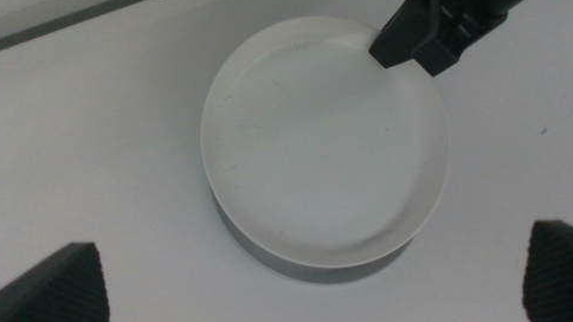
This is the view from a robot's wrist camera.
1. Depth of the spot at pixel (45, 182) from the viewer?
42.8 cm
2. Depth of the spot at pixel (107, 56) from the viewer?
49.4 cm
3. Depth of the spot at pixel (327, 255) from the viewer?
37.4 cm
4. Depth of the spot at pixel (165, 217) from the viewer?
43.1 cm
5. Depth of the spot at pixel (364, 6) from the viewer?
56.9 cm
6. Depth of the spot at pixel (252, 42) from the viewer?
40.4 cm
